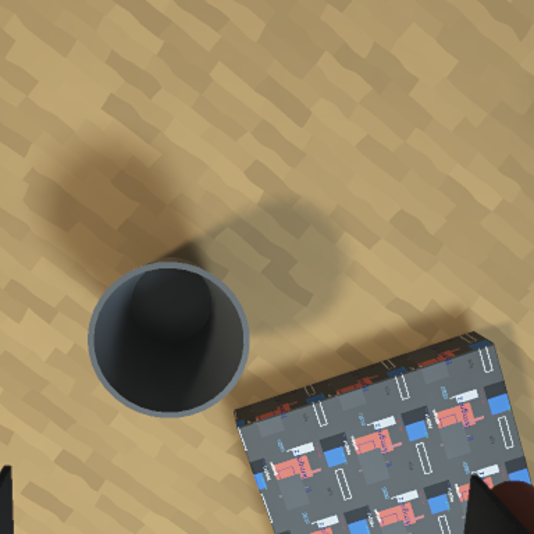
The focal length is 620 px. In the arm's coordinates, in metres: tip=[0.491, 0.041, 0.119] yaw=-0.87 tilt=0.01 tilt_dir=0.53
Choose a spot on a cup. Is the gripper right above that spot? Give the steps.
Cup: at (168, 338)
Spot straight below the gripper: (201, 273)
Error right in the picture ≈ -0.016 m
Error up in the picture ≈ -0.057 m
Picture right, in the arm's axes = (cos(yaw), sin(yaw)) = (cos(-0.87), sin(-0.87)) = (0.645, -0.764)
Picture up, in the arm's axes = (-sin(yaw), cos(yaw)) = (0.764, 0.645)
Move = error right × picture right + error up × picture up = -0.016 × (0.645, -0.764) + (-0.057) × (0.764, 0.645) = (-0.054, -0.025) m
New position = tip + move = (0.491, 0.041) + (-0.054, -0.025) = (0.437, 0.016) m
Distance to move = √((-0.054)² + (-0.025)²) = 0.060 m
Lined up (within 0.02 m)? 0.060 ≥ 0.02, so no
